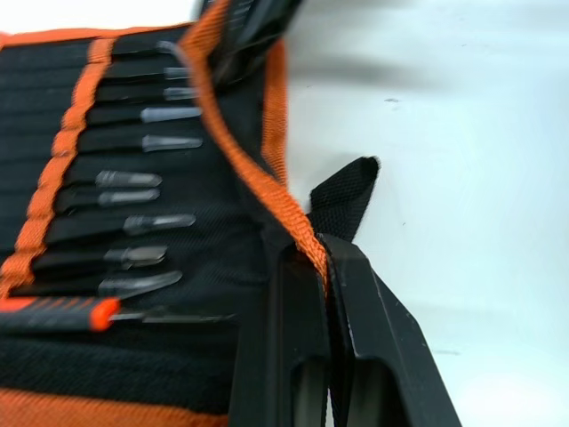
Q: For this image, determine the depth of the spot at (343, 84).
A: Around 17.1 centimetres
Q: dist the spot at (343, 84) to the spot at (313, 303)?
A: Around 13.5 centimetres
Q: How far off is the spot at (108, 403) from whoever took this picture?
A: Around 9.4 centimetres
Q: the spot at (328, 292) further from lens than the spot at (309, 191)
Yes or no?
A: No
